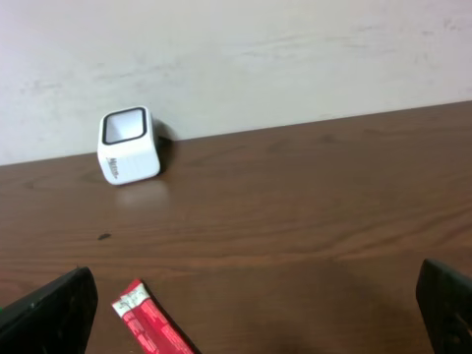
**How far must I translate sideways so my jaws align with the glare-washed red packet?
A. 78 mm to the left
B. 78 mm to the right**
A

**how much up/down does the arm need to go, in the gripper's frame, to face the glare-washed red packet straight on
A. 155 mm up
B. 155 mm down**
B

**How much more must the gripper move forward for its fingers to be level with the glare-washed red packet?
A. 196 mm
B. 111 mm**
B

